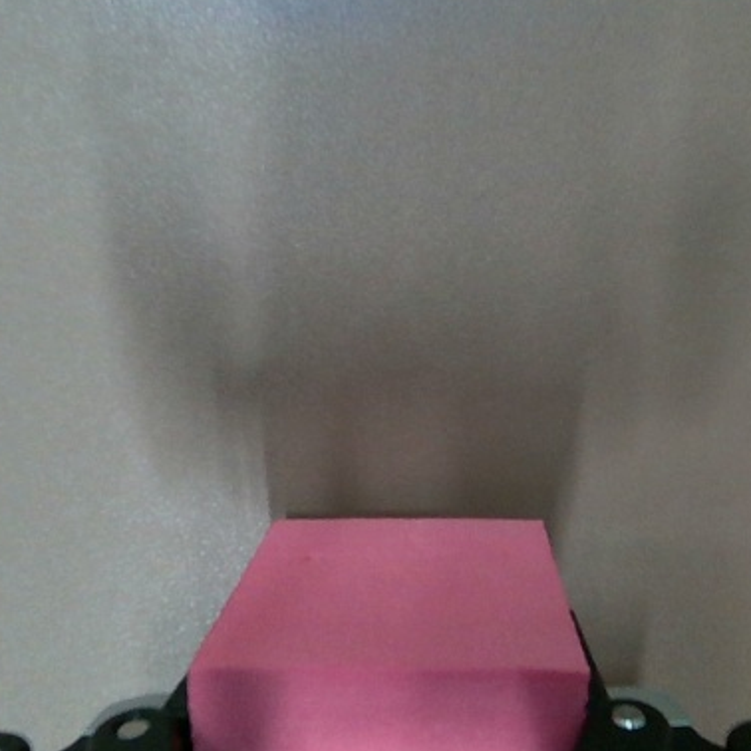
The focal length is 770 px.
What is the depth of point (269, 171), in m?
0.162
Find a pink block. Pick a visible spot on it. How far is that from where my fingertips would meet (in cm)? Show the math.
Where the fingertips would meet: pixel (401, 638), depth ~ 16.4 cm
Pink block: pixel (388, 682), depth ~ 10.9 cm
Forward = object depth - fingertip depth = 10.9 - 16.4 = -5.5 cm
Right of the fingertips ~ 0.2 cm
Down from the fingertips ~ -1.4 cm
Straight-line distance = sqrt(forward**2 + right**2 + down**2) = sqrt((-5.5)**2 + 0.2**2 + (-1.4)**2) = 5.7 cm
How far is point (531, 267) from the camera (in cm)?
17.4
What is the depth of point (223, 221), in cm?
16.3
